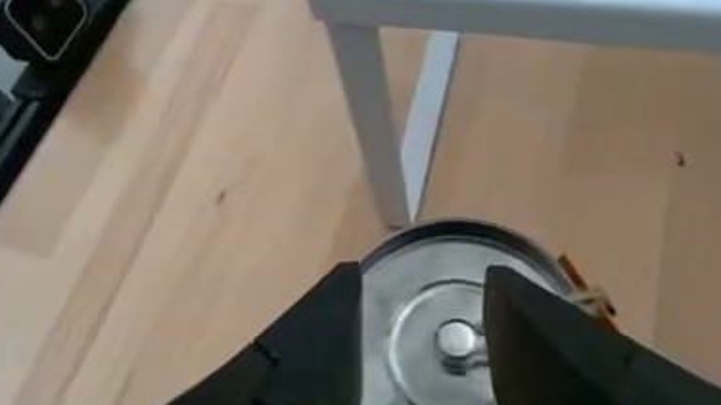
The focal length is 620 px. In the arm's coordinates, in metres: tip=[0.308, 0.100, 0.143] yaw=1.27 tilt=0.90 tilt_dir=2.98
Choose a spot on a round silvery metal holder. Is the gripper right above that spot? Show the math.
Round silvery metal holder: at (451, 352)
Going straight down, the gripper lands at: (452, 387)
Offset right in the image ≈ 0.000 m
Offset up in the image ≈ 0.009 m
Image right, in the arm's axes = (cos(yaw), sin(yaw)) = (cos(1.27), sin(1.27)) = (0.296, 0.955)
Image up, in the arm's axes = (-sin(yaw), cos(yaw)) = (-0.955, 0.296)
Move = offset right × image right + offset up × image up = 0.000 × (0.296, 0.955) + 0.009 × (-0.955, 0.296) = (-0.009, 0.003) m
Target = tip + move = (0.308, 0.100) + (-0.009, 0.003) = (0.299, 0.103) m
Distance to move = √((-0.009)² + 0.003²) = 0.009 m
Lined up (within 0.02 m)? 0.009 < 0.02, so yes
